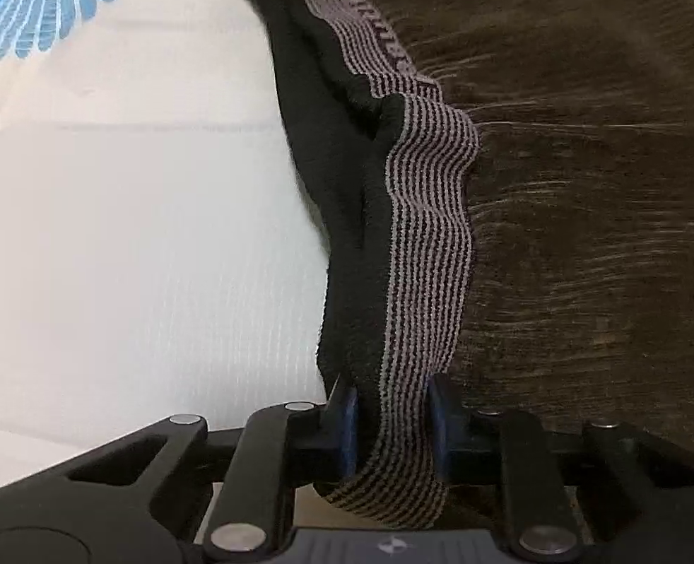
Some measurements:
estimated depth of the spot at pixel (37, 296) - 0.217 metres
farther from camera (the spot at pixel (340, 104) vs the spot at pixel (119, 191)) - the spot at pixel (119, 191)
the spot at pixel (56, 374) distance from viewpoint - 0.209 metres
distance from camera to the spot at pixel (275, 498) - 0.073 metres
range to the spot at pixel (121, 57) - 0.249 metres
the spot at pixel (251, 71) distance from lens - 0.250 metres
